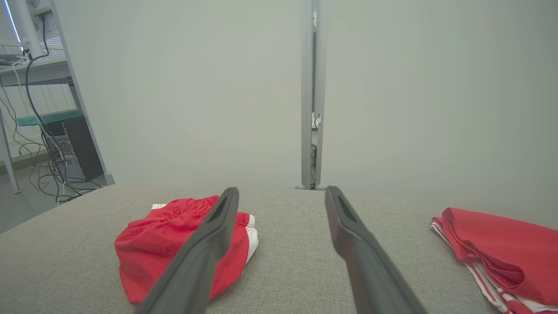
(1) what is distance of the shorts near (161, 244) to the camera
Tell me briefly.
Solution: That's 222 mm.
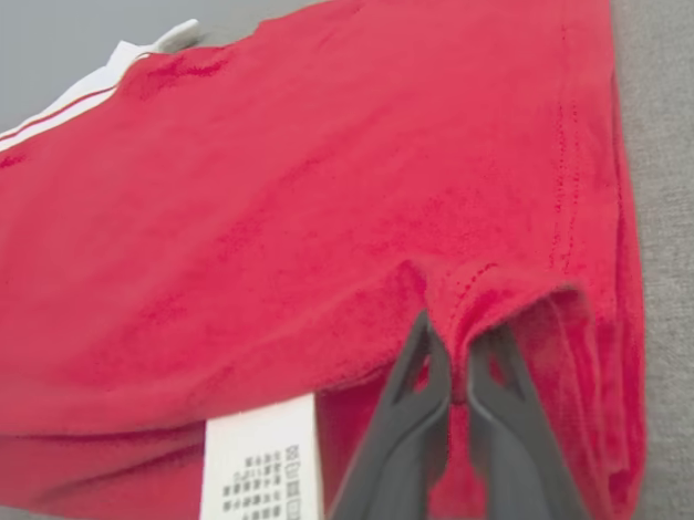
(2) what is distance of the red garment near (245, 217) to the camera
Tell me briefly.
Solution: That's 215 mm.
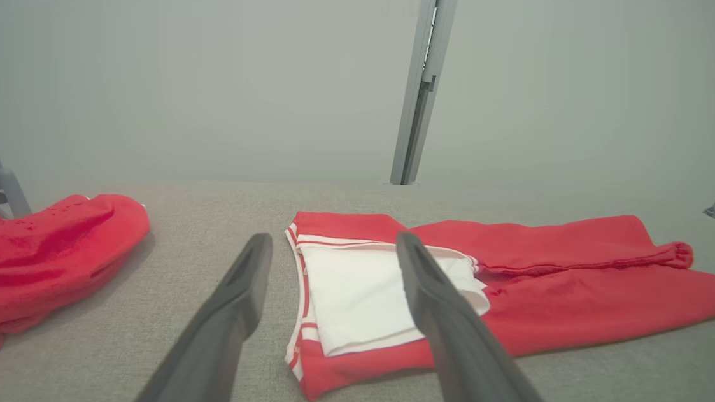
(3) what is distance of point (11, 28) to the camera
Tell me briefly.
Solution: That's 549 mm.
